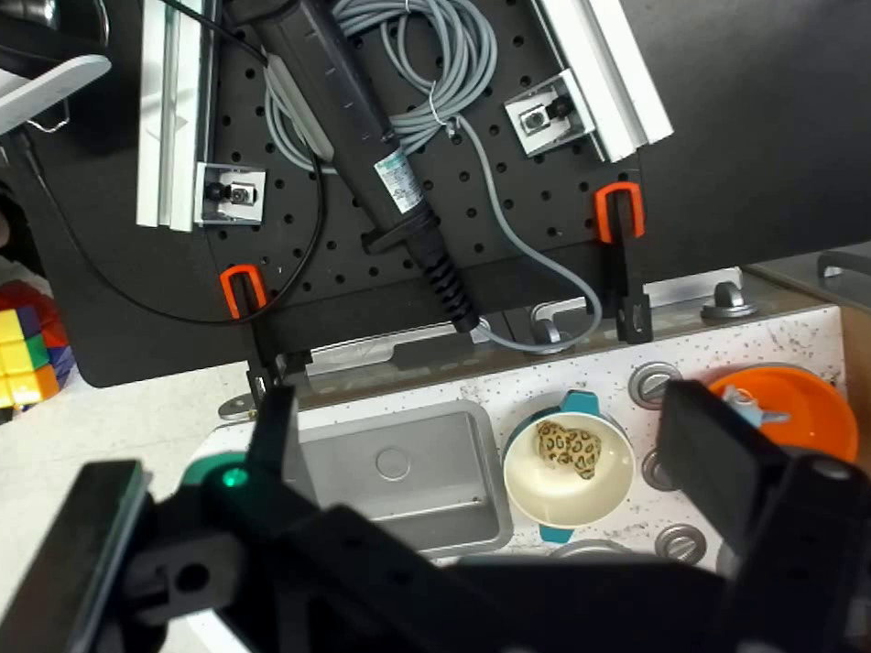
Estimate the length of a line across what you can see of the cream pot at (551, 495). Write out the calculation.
True span ≈ 12.5 cm
Edge pixels: (513, 502), (622, 430)
Apparent span = sqrt((622 - 513)^2 + (502 - 430)^2) = 131 px
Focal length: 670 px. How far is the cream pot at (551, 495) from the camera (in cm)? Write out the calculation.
Depth = focal length * true span / apparent span = 670 * 12.5 / 131 = 63.9 cm
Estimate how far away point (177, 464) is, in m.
1.434
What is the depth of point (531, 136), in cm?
47.5
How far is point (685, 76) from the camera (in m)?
0.467
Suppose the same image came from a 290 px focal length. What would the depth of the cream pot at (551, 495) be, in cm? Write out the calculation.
Depth = focal length * true span / apparent span = 290 * 12.5 / 131 = 27.7 cm
